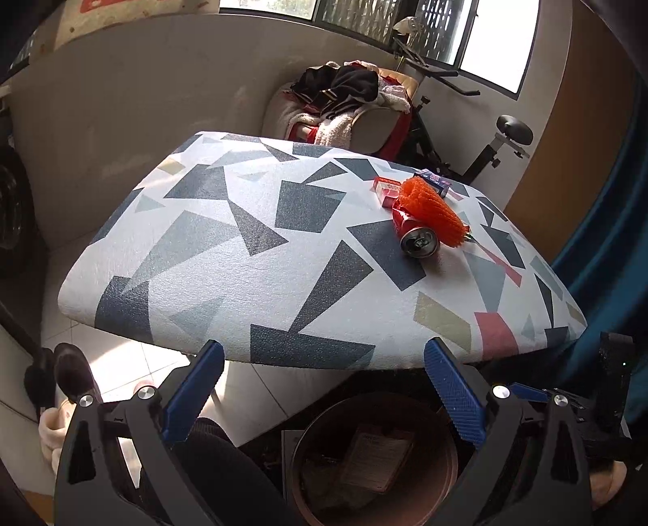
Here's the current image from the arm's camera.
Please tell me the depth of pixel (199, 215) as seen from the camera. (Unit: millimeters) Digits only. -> 316
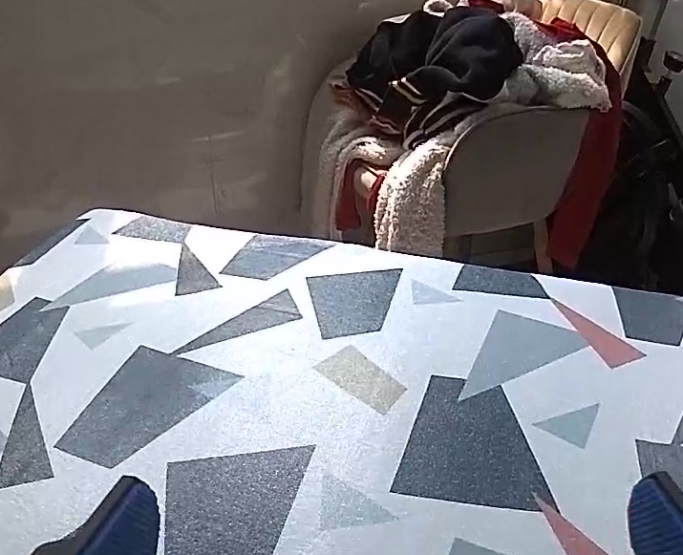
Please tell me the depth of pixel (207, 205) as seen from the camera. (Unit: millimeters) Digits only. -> 1453
